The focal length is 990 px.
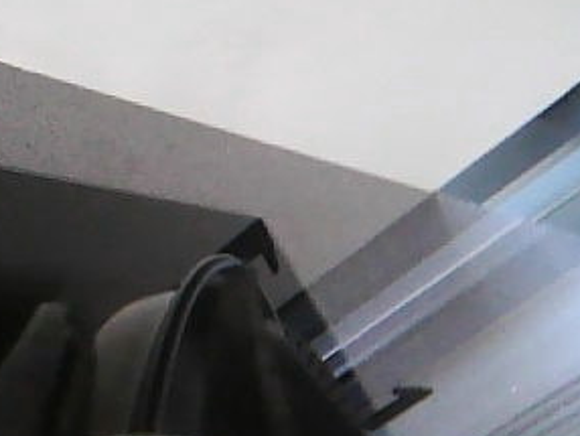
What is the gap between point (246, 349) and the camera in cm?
11.3

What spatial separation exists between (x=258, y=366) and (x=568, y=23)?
0.922 metres

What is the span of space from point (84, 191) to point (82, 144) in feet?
0.159

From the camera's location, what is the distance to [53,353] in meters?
0.109

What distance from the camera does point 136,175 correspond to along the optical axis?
2.249 ft

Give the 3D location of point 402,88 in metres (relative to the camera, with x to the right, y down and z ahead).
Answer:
(0.102, -0.119, 0.922)

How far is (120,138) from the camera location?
0.700 meters

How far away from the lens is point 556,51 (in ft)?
3.324

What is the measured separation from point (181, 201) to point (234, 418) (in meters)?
0.601

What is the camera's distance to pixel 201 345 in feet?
0.449

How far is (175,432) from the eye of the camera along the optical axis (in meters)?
0.128

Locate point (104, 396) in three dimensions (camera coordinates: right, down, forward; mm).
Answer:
(-26, 25, 137)

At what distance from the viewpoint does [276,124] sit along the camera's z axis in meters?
0.871

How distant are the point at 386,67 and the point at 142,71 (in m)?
0.252

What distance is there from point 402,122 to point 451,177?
217mm

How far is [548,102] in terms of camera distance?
1.111 meters

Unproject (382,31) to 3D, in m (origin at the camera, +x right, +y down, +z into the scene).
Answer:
(0.075, -0.153, 0.821)

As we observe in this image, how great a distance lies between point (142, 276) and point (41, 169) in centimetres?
9.1
